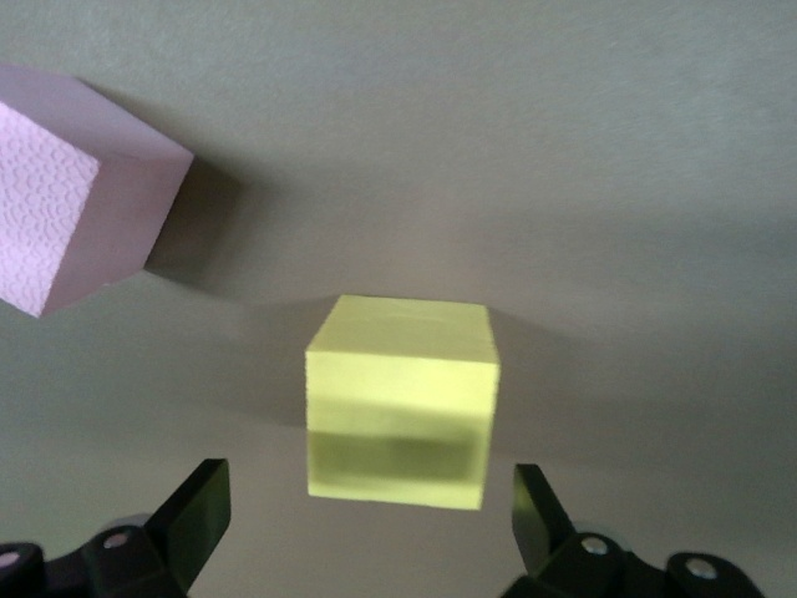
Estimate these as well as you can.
Work out how far the gripper fingertips are from the small yellow foam cube. -> It's 0.034 m.
